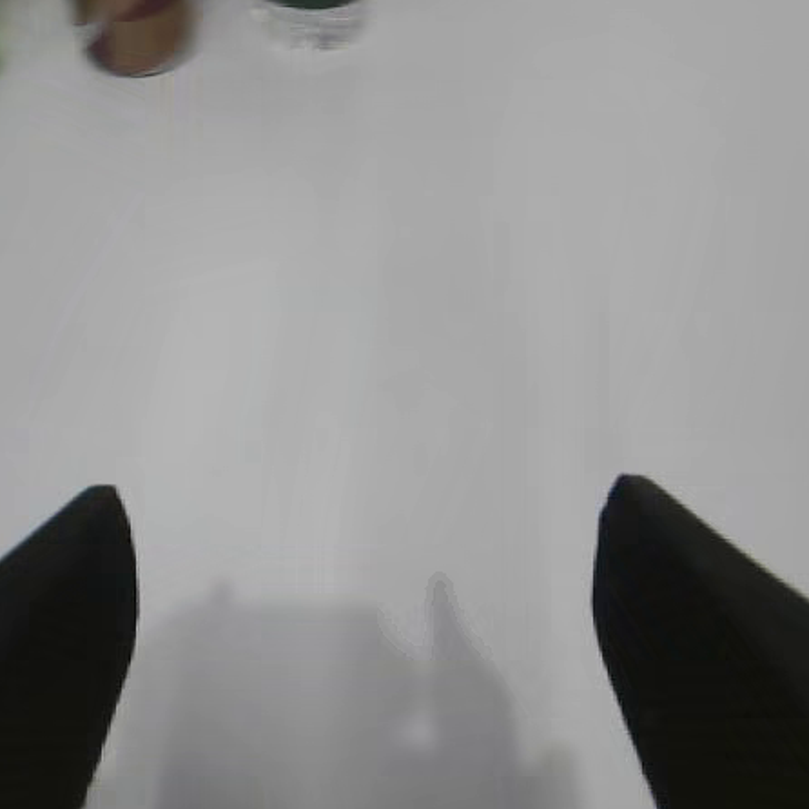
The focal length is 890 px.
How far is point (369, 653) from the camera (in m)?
0.256
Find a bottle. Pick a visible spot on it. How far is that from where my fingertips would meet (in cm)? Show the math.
Where the fingertips would meet: pixel (372, 552), depth: about 12.1 cm
Bottle: pixel (311, 4), depth: about 38.3 cm
Ahead = object depth - fingertip depth = 38.3 - 12.1 = 26.2 cm
Right of the fingertips: about -2.9 cm
Down from the fingertips: about -18.0 cm
Distance = sqrt(ahead^2 + right^2 + down^2) = sqrt(26.2^2 + (-2.9)^2 + (-18.0)^2) = 31.9 cm
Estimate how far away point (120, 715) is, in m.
0.244
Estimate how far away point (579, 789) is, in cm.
23.9
